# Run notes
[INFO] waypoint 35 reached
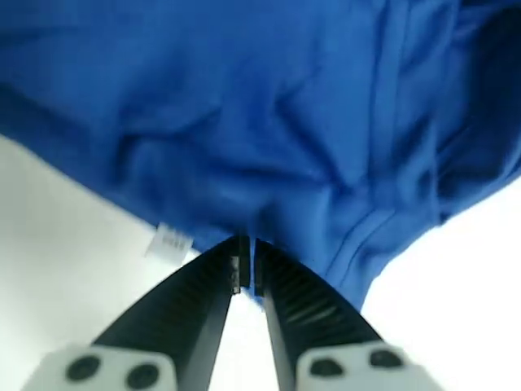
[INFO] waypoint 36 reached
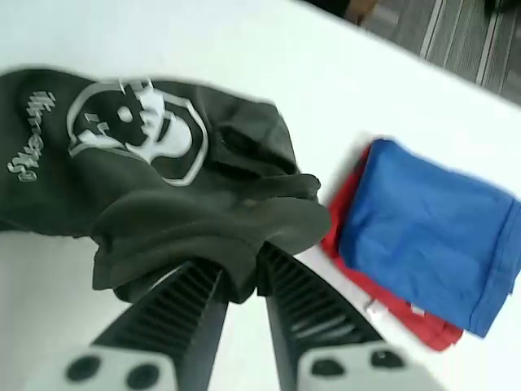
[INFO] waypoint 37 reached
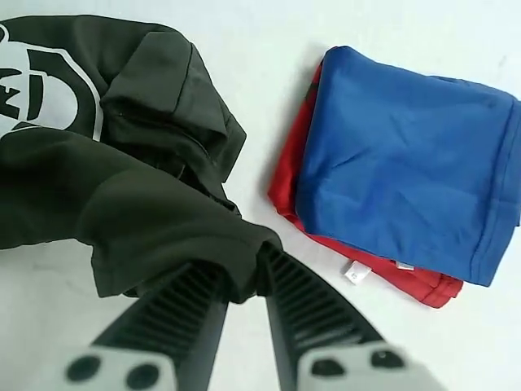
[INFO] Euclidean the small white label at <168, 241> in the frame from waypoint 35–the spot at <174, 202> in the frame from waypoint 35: 2.0cm
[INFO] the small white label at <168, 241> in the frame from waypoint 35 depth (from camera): 15.5cm
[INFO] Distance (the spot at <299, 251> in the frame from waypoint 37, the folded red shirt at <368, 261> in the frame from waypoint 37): 5.2cm
